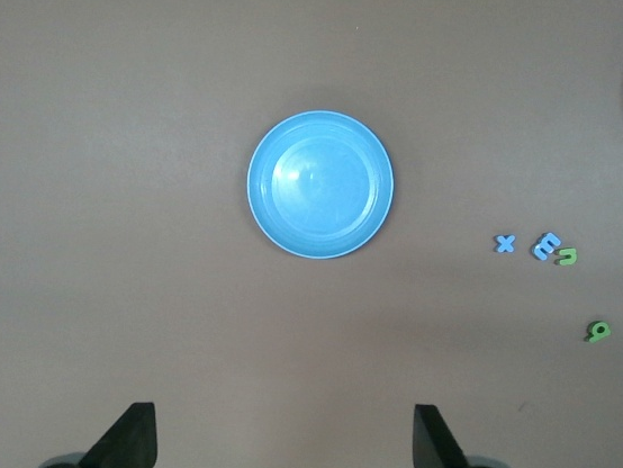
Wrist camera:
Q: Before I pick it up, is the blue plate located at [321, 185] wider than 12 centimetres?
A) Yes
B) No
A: A) Yes
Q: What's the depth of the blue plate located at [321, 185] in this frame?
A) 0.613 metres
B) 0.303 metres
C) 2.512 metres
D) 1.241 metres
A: A) 0.613 metres
